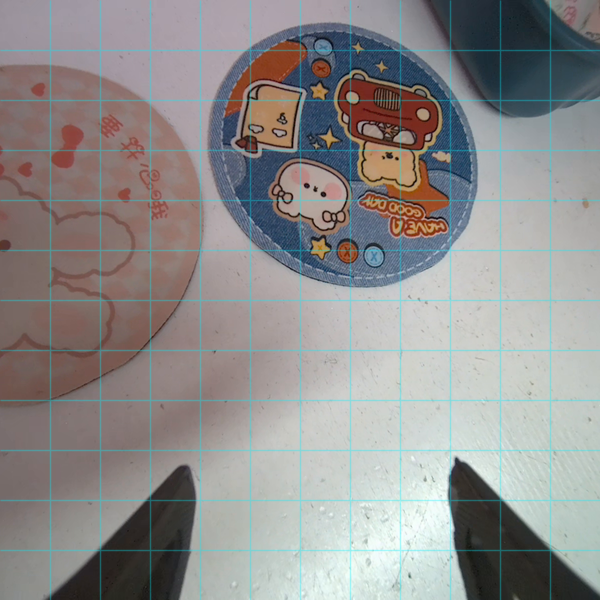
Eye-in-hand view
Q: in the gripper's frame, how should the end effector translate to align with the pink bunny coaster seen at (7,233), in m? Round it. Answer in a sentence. For a straight-on approach to the pink bunny coaster seen at (7,233), shift the end effector 0.16 m to the left and 0.03 m up.
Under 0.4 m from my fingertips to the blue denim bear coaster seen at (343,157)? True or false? true
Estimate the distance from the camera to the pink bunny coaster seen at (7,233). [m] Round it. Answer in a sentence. The pink bunny coaster seen at (7,233) lies at roughly 0.18 m from the camera.
